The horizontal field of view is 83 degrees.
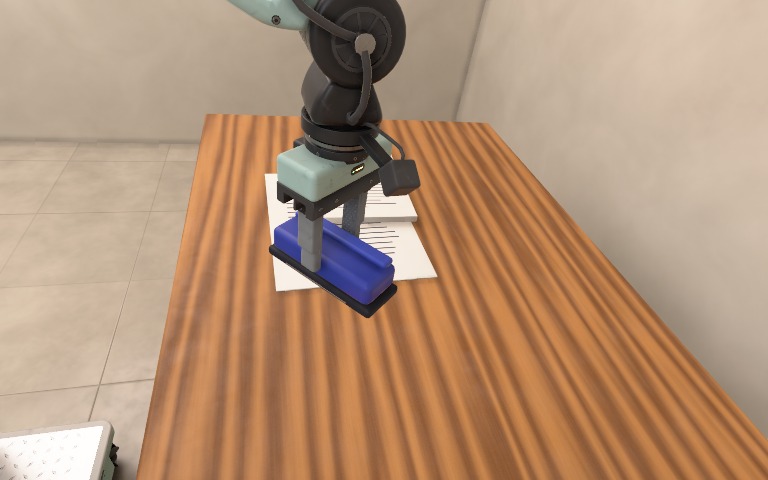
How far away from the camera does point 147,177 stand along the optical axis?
220.6cm

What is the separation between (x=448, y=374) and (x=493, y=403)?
7.6 centimetres

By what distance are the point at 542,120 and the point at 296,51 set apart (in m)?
1.314

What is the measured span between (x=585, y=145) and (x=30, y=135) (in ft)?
8.876

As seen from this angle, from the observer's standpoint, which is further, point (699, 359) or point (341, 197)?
point (699, 359)

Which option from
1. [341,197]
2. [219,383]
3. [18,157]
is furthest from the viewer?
[18,157]

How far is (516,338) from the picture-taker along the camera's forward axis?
2.440ft

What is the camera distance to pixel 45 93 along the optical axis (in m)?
2.182

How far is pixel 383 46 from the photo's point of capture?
317 mm

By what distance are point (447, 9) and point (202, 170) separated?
187.9cm

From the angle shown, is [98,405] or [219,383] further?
[98,405]

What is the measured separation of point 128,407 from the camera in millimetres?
1304

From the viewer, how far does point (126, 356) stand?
143.1 centimetres

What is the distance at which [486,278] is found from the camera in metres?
0.851

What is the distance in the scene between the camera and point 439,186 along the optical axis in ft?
3.585

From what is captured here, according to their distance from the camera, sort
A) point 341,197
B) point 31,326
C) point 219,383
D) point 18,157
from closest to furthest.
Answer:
point 341,197
point 219,383
point 31,326
point 18,157

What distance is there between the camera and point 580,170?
1697mm

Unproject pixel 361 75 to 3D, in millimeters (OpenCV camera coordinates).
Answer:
(-17, -123, 327)

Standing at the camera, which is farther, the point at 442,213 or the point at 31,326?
the point at 31,326

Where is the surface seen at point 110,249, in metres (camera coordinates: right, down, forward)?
(-1.121, 0.039, 1.790)

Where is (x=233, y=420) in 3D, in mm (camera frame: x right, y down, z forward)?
(-197, 236, 570)

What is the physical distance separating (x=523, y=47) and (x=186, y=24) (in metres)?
1.620

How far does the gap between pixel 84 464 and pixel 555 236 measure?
48.00 inches
